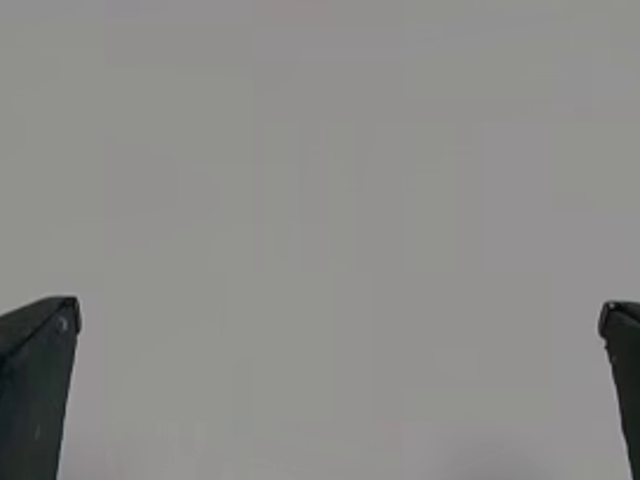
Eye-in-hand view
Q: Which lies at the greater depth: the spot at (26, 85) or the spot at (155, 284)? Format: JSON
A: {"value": "spot at (26, 85)"}
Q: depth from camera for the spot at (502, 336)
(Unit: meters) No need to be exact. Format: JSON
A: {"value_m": 0.22}
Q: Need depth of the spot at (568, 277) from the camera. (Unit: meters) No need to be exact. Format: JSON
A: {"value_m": 0.23}
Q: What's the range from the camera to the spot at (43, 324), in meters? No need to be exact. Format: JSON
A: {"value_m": 0.11}
